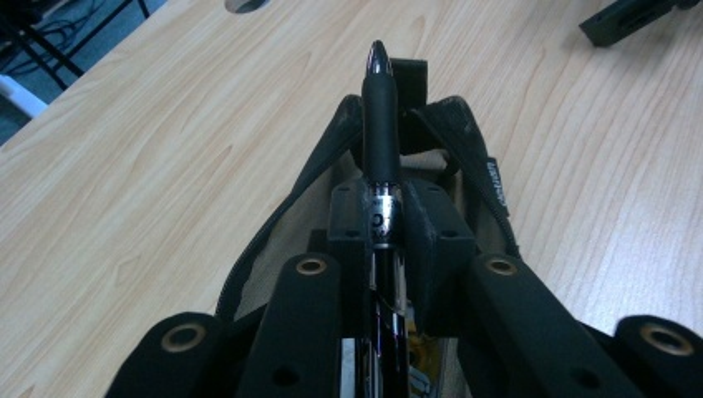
> The point at (496, 292) — depth? Answer in centimetres. Format: JSON
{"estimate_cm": 6}
> I'm trying to figure out if the soft pouch @ (465, 158) or the point at (75, 50) is closer to the camera. Which? Format: JSON
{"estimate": "soft pouch @ (465, 158)"}
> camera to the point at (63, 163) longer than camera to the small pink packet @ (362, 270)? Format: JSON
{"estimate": null}
